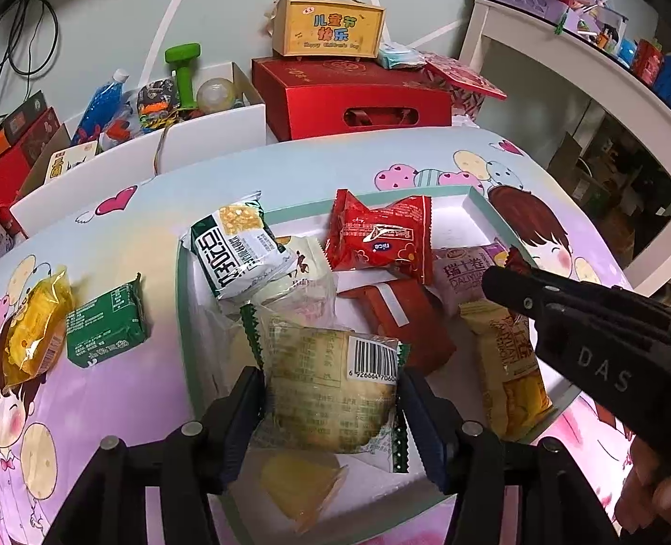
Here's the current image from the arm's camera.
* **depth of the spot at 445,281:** 7.8 in
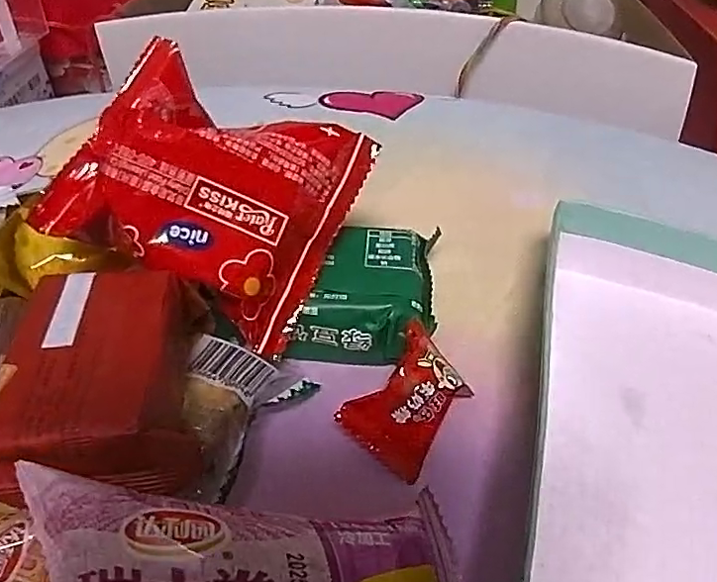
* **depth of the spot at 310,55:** 15.1 in
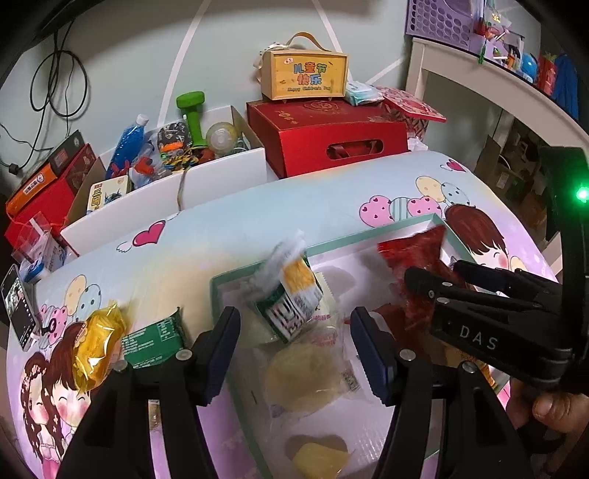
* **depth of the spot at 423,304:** 5.7 in
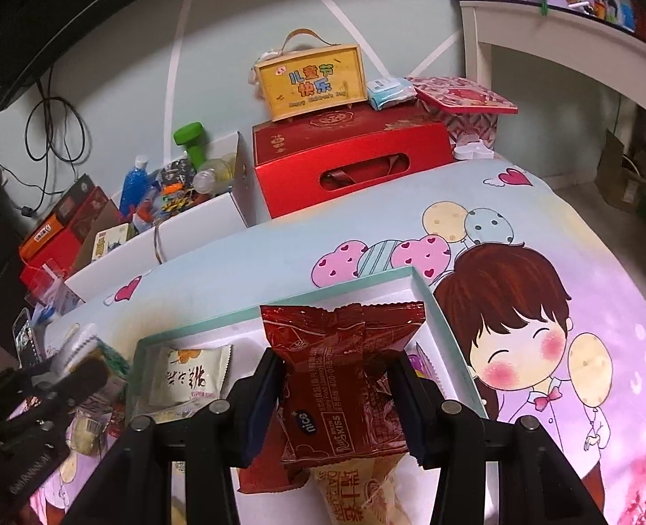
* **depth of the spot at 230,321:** 9.5 in
